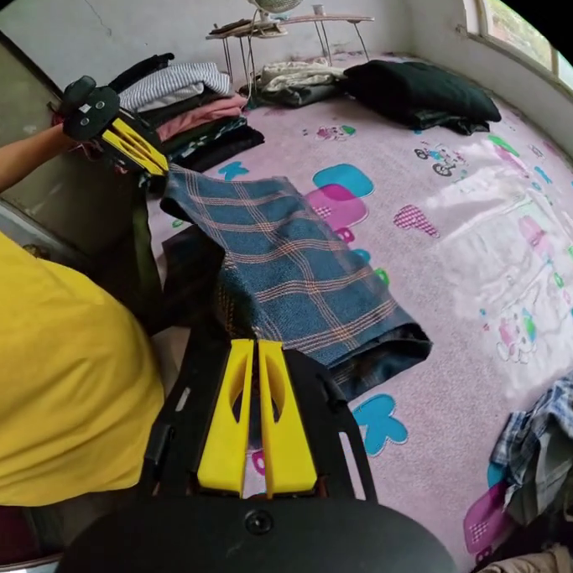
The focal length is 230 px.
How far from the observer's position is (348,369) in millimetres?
320

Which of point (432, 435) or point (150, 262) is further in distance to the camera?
point (150, 262)

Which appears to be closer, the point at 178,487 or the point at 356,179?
the point at 178,487

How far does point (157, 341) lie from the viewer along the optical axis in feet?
1.33

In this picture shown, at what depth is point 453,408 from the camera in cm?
29.1

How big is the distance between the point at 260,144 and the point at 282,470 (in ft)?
2.62

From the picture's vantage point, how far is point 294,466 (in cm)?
5.3

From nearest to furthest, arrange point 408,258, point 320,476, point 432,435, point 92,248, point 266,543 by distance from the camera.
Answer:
point 266,543, point 320,476, point 432,435, point 408,258, point 92,248

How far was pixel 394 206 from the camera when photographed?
1.589 feet

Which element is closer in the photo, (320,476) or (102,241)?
(320,476)

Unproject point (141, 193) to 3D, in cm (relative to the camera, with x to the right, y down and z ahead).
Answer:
(-45.9, -33.1, 66.2)

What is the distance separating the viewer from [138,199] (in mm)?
657

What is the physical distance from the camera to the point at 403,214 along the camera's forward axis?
0.47 metres

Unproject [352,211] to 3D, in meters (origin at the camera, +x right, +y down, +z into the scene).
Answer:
(0.141, -0.160, 0.489)

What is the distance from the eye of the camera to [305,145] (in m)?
0.64

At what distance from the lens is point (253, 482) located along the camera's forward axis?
0.25 metres

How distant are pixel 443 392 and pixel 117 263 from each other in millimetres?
2342

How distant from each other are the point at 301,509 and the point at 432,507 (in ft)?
1.34

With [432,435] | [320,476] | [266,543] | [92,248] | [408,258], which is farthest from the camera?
[92,248]

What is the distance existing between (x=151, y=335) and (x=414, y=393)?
494mm

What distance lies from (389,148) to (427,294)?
1.510 ft

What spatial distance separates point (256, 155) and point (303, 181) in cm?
20.2

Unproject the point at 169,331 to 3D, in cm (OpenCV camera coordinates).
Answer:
(-22.3, 8.1, 40.6)
